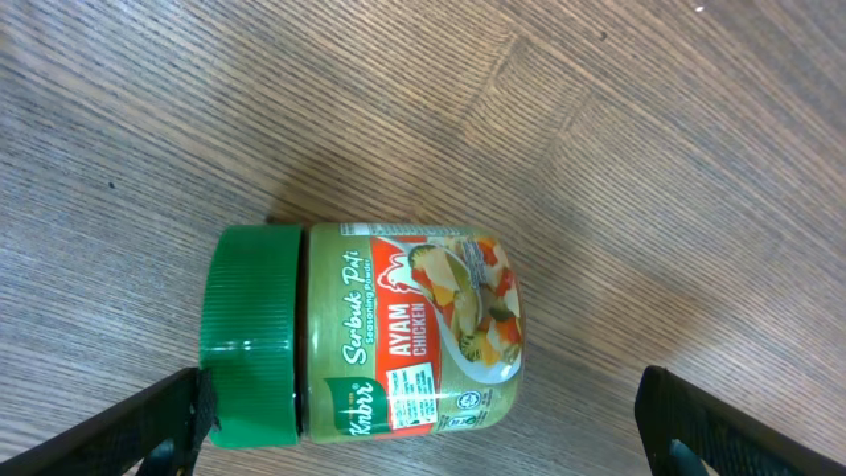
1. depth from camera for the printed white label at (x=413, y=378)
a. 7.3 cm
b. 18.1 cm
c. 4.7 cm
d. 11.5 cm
d
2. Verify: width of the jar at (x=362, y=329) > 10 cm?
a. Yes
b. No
b
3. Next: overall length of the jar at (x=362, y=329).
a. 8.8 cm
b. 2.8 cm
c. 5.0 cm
a
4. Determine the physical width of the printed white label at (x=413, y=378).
1.3 cm
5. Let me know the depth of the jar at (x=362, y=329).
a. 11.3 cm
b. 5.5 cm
a
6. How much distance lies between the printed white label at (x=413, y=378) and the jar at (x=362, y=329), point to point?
1.9 cm
